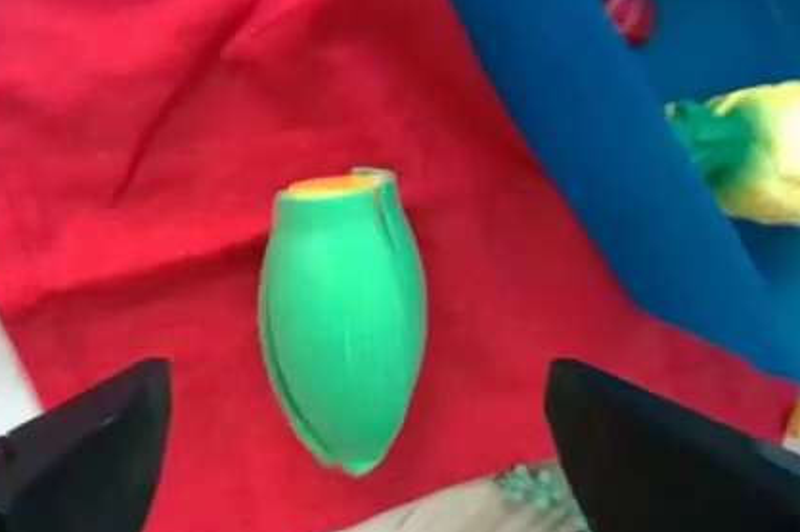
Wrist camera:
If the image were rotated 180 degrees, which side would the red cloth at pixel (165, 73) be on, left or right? right
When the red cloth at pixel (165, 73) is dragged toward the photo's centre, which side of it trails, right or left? left
